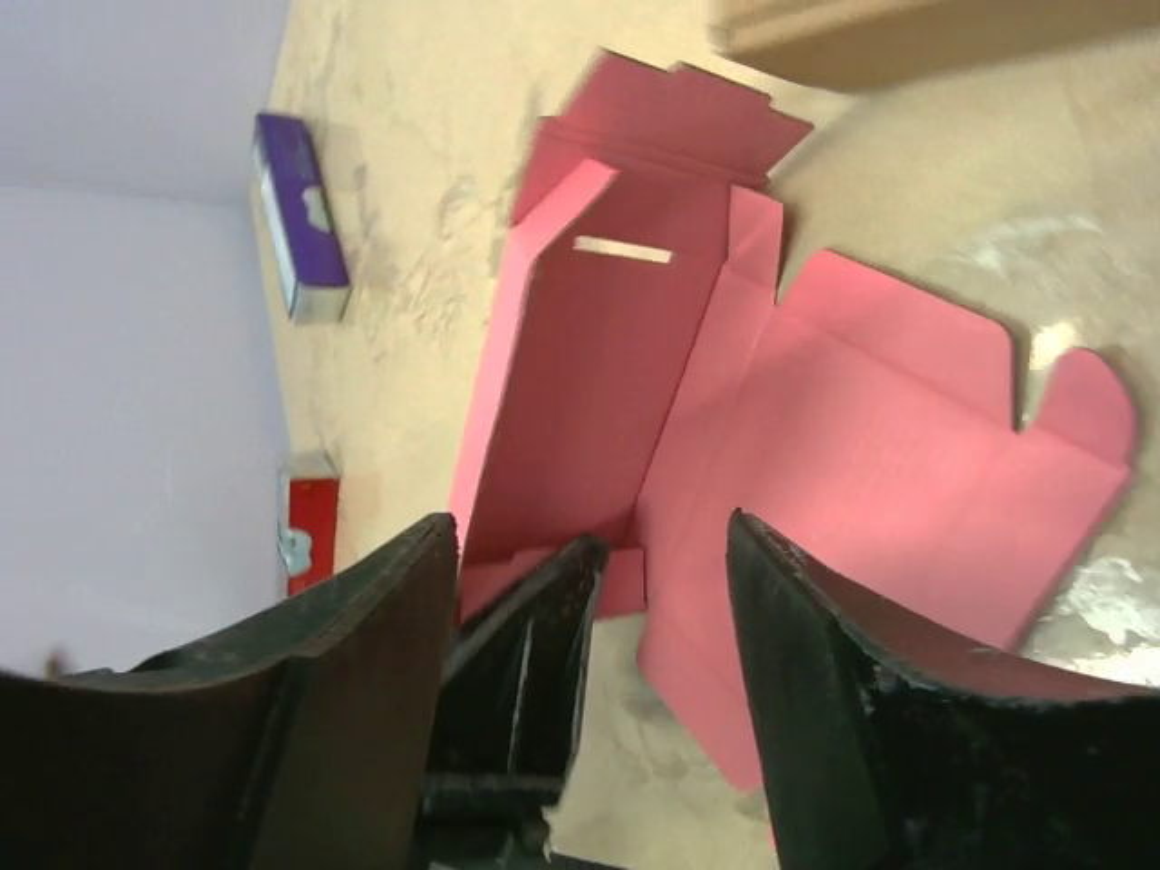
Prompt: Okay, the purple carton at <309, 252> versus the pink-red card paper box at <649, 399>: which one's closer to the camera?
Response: The pink-red card paper box is in front.

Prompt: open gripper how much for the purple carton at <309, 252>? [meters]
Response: 0.050m wide.

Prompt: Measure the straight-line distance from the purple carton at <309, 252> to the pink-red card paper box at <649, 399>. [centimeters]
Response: That's roughly 41.6cm.

